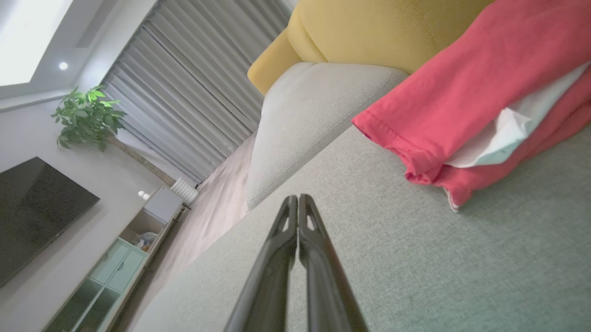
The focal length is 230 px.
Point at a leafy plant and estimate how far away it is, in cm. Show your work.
Pixel: (88, 115)
Edges: (64, 147), (104, 99)
Apparent size = sqrt((104 - 64)^2 + (147 - 99)^2) = 62 px
Actual size: about 72.5 cm
Depth = focal length * actual size / apparent size = 230 * 72.5 / 62 = 269.0 cm
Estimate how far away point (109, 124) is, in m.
2.65
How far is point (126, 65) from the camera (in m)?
3.10
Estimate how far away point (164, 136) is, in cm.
360.9
